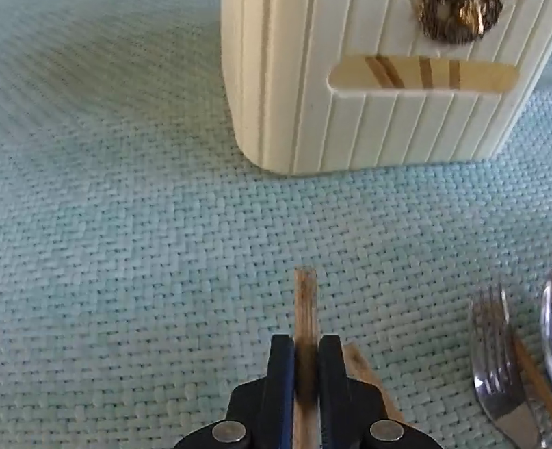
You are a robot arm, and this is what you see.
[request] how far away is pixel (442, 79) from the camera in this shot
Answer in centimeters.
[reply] About 17.0 centimeters.
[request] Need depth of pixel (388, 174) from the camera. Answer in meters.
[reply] About 0.213 meters.
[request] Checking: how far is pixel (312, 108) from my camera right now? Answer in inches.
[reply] About 6.8 inches.
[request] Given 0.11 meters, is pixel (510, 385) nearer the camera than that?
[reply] No.
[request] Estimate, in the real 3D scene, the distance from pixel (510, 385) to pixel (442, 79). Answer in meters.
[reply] About 0.133 meters.
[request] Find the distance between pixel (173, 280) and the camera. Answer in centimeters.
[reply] About 16.9 centimeters.
